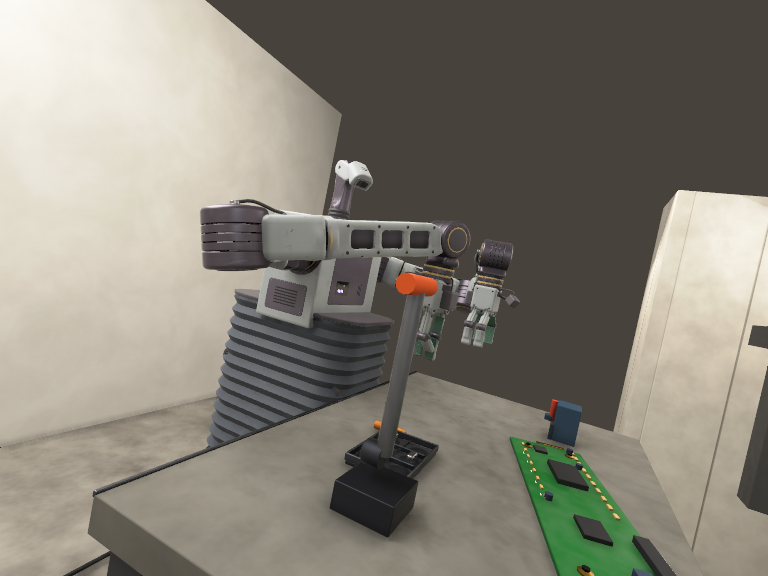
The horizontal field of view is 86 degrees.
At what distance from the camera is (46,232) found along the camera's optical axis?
185.3 cm

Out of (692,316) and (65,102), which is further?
(692,316)

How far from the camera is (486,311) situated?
3.349ft

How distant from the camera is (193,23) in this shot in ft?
7.46

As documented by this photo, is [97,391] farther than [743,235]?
Yes

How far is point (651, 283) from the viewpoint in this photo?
226.5 centimetres

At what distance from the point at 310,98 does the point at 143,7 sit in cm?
135.7

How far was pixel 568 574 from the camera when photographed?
0.51 m

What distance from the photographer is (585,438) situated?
1.10 metres

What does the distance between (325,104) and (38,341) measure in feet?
8.44

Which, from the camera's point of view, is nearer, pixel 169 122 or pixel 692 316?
pixel 692 316

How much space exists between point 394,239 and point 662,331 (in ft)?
6.31

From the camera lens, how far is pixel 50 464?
1808 millimetres

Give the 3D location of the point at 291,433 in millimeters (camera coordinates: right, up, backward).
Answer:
(-173, -271, -772)

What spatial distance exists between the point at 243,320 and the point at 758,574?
2.50m

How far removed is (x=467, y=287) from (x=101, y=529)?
113.6 centimetres

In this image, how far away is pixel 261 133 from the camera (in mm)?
2862

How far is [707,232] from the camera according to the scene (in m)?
2.01

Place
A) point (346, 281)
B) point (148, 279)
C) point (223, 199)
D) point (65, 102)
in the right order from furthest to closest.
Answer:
point (223, 199), point (148, 279), point (65, 102), point (346, 281)

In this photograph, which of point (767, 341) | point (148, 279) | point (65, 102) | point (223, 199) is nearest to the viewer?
point (767, 341)

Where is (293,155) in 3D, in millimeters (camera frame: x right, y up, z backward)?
(-698, 1022, -3194)

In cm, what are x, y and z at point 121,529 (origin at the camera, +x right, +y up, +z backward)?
(-29.9, -27.5, -47.2)

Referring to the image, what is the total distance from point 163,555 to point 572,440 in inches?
35.60
